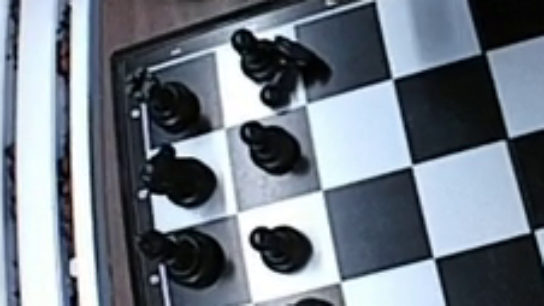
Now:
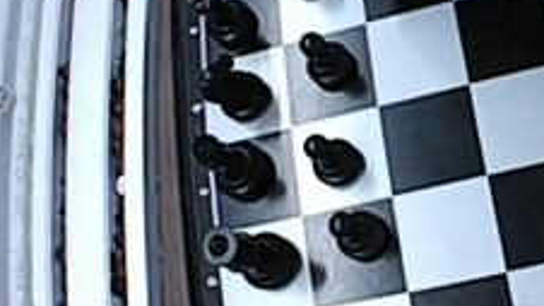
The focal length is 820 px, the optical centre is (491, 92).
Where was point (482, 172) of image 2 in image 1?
[429, 255]
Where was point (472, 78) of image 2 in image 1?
[416, 159]
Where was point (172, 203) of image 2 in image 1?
[123, 286]
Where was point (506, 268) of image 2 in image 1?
out of view
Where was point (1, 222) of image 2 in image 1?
out of view
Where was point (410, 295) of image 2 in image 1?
out of view
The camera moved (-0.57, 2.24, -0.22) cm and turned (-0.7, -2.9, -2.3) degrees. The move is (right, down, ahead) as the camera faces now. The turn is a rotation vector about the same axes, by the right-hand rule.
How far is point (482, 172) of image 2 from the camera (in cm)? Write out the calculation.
In image 1: (429, 255)
Lens distortion: small
With the camera's turn undone = (429, 255) rotated by (0.7, 2.9, 2.3) degrees = (464, 242)
Shift in y = 242 - 172 = 70 px
Pixels from centre = 242 - 92 = 150 px
Depth = (focal length * move down - pixels from centre * move ahead) / shift = (820 * 2.24 - 150 * (-0.22)) / 70 = (1836.8 - (-33)) / 70 = 1869.8 / 70 = 26.7 cm
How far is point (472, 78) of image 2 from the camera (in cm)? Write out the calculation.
In image 1: (416, 159)
Lens distortion: small
With the camera's turn undone = (416, 159) rotated by (0.7, 2.9, 2.3) degrees = (455, 146)
Shift in y = 146 - 78 = 68 px
Pixels from centre = 146 - 92 = 54 px
Depth = (focal length * move down - pixels from centre * move ahead) / shift = (820 * 2.24 - 54 * (-0.22)) / 68 = (1836.8 - (-11.88)) / 68 = 1848.68 / 68 = 27.2 cm
